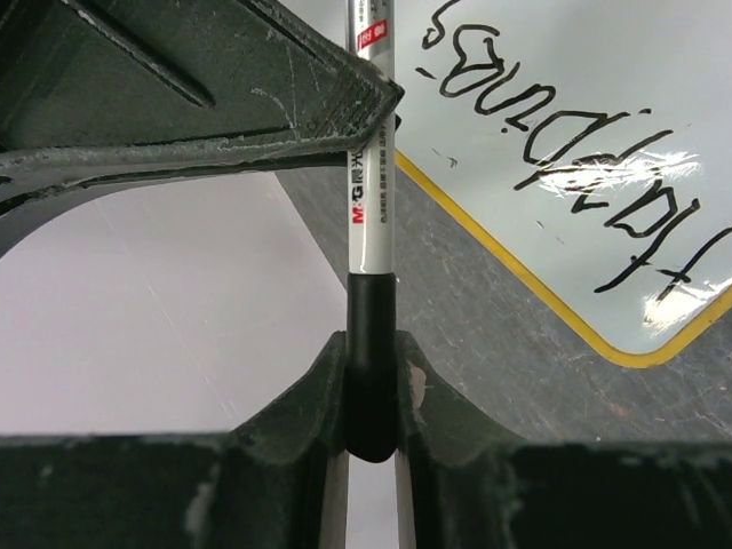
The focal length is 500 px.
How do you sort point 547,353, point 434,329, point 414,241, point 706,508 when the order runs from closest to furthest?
point 706,508 → point 547,353 → point 414,241 → point 434,329

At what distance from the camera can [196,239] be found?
710mm

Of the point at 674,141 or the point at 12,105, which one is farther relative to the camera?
the point at 674,141

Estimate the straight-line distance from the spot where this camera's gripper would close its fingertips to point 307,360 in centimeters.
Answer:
60.9

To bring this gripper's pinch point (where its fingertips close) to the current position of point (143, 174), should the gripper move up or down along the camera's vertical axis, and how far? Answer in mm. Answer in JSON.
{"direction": "up", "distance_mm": 42}

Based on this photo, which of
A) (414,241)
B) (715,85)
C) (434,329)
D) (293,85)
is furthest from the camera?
(434,329)

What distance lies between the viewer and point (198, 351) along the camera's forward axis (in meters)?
0.680

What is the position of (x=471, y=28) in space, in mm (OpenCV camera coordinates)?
(52, -121, 241)

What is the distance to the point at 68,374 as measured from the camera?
2.005ft

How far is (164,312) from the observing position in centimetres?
67.2

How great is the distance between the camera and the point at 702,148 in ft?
0.650

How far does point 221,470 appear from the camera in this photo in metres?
0.037

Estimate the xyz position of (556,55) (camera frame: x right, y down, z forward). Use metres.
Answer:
(0.087, -0.100, 0.224)

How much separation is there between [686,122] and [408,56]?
0.438ft

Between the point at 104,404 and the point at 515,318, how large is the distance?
0.506 meters

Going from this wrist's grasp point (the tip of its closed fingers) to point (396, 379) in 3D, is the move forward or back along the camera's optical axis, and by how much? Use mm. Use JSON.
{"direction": "back", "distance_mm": 38}

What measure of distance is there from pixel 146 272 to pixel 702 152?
64.5cm

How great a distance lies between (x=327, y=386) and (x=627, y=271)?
6.50 inches

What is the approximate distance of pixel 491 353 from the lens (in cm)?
55.4

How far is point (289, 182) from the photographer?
73.2cm

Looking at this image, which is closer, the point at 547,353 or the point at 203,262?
the point at 547,353

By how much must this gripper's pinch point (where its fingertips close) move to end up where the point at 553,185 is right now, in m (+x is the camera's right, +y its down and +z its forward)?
(0.083, -0.059, 0.074)

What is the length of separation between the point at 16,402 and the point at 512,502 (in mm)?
706

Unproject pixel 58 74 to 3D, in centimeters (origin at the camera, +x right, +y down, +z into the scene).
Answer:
(-6.2, -4.0, 10.1)

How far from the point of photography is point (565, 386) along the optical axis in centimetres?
48.7

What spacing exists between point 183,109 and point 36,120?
1.20 inches
